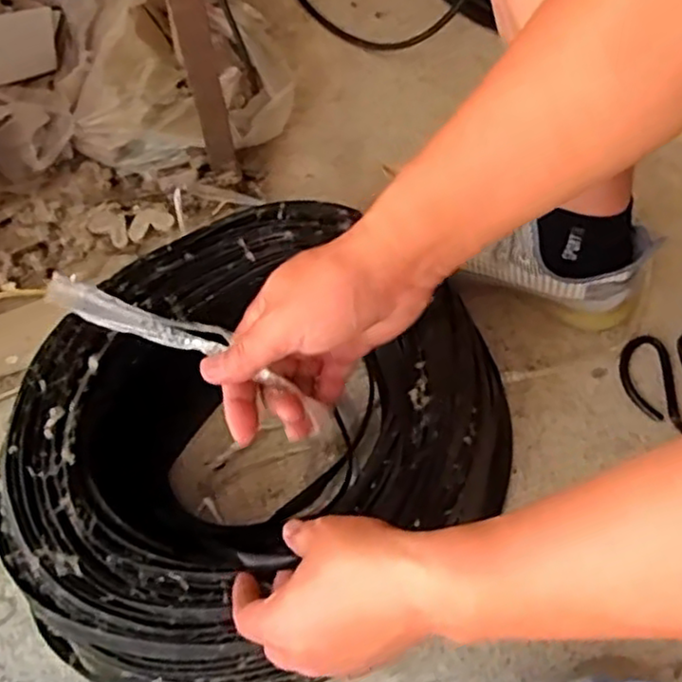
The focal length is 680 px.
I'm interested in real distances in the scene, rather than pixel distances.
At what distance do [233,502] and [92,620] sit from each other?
0.172 meters

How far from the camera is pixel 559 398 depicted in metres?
0.698

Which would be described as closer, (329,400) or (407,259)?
(407,259)

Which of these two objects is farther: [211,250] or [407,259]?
[211,250]

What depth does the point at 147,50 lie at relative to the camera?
0.734 meters

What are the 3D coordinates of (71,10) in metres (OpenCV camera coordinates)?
(-0.316, -0.389, 0.813)

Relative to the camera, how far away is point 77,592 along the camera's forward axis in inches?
20.16

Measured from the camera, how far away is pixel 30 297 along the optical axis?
74.9cm

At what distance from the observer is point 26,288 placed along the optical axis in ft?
2.469

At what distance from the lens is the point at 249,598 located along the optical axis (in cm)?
47.7

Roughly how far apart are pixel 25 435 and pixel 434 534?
33.9 cm

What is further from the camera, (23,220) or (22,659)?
(23,220)

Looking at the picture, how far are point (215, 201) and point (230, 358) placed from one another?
40.2 cm

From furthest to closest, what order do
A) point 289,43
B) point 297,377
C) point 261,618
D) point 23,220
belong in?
point 289,43 > point 23,220 > point 297,377 > point 261,618

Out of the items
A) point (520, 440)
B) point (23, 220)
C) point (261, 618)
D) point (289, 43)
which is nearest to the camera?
point (261, 618)

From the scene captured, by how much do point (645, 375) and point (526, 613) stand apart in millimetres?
445

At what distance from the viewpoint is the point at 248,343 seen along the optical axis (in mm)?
416

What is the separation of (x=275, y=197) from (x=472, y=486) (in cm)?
41.5

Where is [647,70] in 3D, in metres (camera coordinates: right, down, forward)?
(0.152, -0.134, 0.326)

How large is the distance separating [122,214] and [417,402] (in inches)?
16.69

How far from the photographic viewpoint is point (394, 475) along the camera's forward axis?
0.535m

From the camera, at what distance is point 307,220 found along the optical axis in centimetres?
61.8

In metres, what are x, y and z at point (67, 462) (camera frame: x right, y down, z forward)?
(-0.203, 0.090, 0.527)
